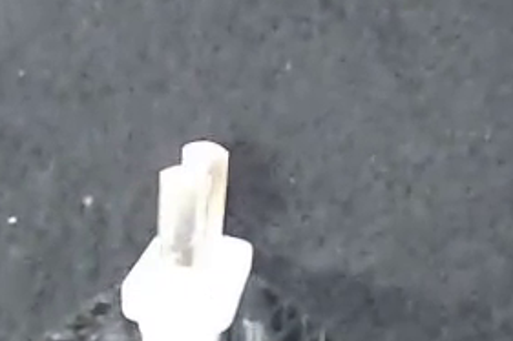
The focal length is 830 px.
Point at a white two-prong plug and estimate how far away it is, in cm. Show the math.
Location: (187, 327)
Edges: (122, 314), (227, 331)
Apparent size = sqrt((227 - 122)^2 + (331 - 314)^2) = 106 px
Actual size ≈ 1.5 cm
Depth = focal length * actual size / apparent size = 830 * 1.5 / 106 = 11.7 cm
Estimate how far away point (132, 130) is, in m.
0.117
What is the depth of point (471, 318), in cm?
12.5
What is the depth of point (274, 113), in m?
0.118
